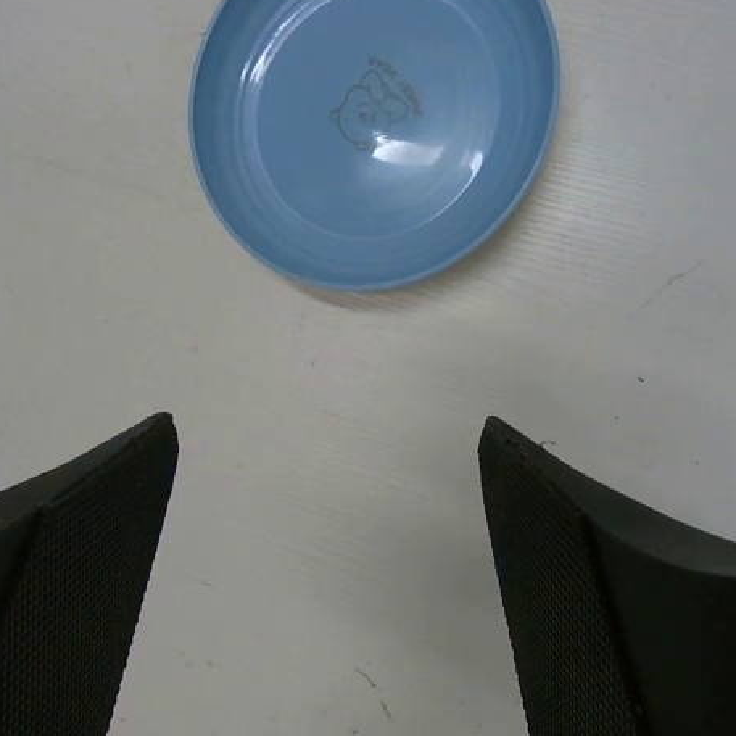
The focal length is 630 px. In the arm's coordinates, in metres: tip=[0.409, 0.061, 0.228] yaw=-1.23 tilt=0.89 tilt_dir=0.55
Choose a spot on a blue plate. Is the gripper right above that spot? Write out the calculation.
Blue plate: pixel (376, 99)
Going straight down, the gripper lands at: (435, 378)
Gap right in the picture ≈ -0.032 m
Gap up in the picture ≈ 0.156 m
Picture right, in the arm's axes = (cos(yaw), sin(yaw)) = (cos(-1.23), sin(-1.23)) = (0.334, -0.942)
Picture up, in the arm's axes = (-sin(yaw), cos(yaw)) = (0.942, 0.334)
Move = gap right * picture right + gap up * picture up = -0.032 * (0.334, -0.942) + 0.156 * (0.942, 0.334) = (0.136, 0.082) m
Target = tip + move = (0.409, 0.061) + (0.136, 0.082) = (0.545, 0.143) m
Distance to move = sqrt(0.136^2 + 0.082^2) = 0.159 m
Lined up (within 0.02 m)? 0.159 >= 0.02, so no
